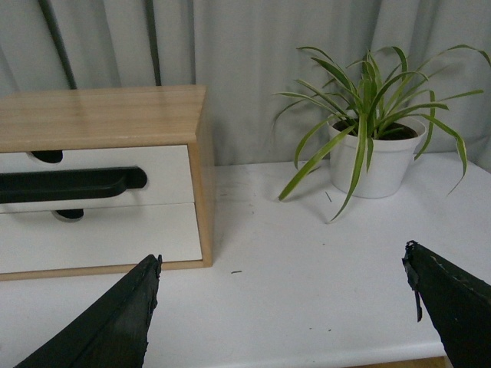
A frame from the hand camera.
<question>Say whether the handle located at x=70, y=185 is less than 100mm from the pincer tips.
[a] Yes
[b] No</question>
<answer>b</answer>
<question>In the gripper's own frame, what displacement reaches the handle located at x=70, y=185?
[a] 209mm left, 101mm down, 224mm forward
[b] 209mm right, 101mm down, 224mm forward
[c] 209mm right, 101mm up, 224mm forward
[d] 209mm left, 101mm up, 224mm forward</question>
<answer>a</answer>
